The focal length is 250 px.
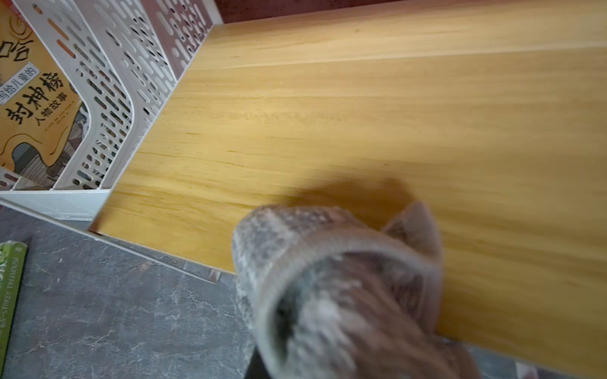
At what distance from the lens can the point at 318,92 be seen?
0.523 ft

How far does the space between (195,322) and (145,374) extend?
0.07 meters

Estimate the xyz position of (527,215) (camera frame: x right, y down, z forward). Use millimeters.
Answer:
(86, 9, 104)

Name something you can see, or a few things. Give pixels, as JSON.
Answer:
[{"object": "bunched cloth", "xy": [341, 284]}]

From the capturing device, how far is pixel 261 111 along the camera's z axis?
0.16 m

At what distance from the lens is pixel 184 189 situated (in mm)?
149

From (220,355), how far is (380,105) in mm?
262

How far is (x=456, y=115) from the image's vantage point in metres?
0.13

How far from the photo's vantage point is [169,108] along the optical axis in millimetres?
188

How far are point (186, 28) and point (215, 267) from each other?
0.978 ft

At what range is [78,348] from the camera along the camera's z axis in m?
0.29

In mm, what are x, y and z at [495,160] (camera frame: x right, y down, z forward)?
(84, -13, 116)

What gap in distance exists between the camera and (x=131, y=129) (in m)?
0.31

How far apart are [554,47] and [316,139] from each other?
130 millimetres

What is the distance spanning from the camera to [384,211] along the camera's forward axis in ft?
0.38

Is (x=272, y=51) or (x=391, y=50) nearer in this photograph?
(x=391, y=50)

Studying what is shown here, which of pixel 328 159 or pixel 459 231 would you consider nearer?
pixel 459 231
